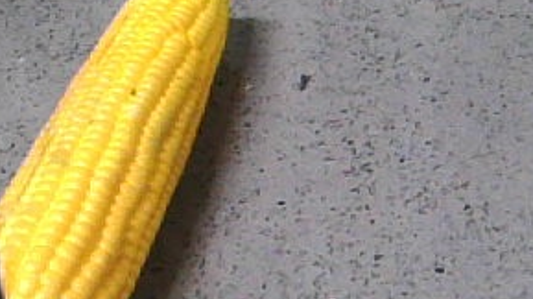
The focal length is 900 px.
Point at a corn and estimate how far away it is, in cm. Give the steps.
Pixel: (74, 220)
Edge pixels: (38, 136), (171, 191)
Size in the image = sqrt((171 - 38)^2 + (191 - 136)^2) = 144 px
Physical size ≈ 4.7 cm
Depth = focal length * physical size / size in the image = 900 * 4.7 / 144 = 29.4 cm
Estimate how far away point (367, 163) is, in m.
0.33
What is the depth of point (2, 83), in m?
0.38
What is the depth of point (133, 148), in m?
0.29
